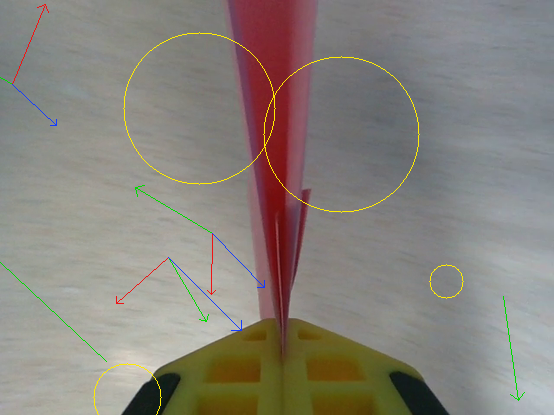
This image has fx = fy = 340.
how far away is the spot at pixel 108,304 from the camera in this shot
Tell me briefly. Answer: 263 millimeters from the camera.
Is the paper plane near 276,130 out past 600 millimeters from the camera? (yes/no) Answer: No
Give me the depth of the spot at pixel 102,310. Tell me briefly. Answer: Somewhere near 263 millimeters.
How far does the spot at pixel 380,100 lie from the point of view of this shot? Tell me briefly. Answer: The depth is 254 millimeters.
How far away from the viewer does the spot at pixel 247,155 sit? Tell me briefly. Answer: Roughly 261 millimeters.
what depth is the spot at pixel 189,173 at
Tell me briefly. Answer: Maybe 264 millimeters.
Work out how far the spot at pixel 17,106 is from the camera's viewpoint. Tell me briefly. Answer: About 283 millimeters from the camera.
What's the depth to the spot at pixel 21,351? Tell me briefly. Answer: 267 millimeters or so.
